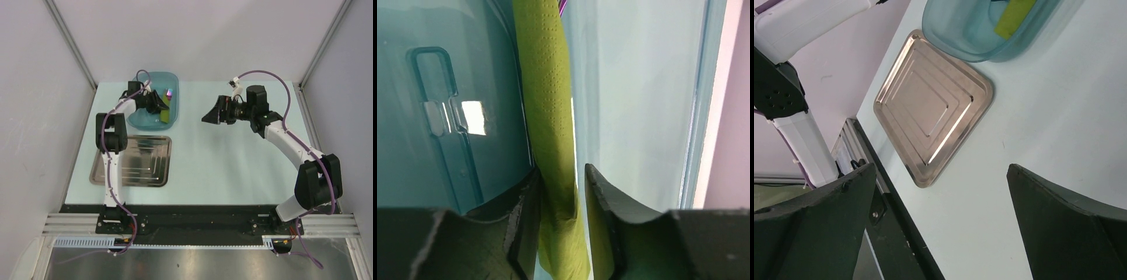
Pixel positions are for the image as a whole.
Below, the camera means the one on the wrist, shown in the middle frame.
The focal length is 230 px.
Q: Left/right offset of the basin @ <447, 146> with respect to the end effector in cm? Use signs: + is right.
A: -5.2
Q: Robot, is the olive-green paper napkin @ <546, 87> under 10cm from your finger tips? Answer yes or no.
A: Yes
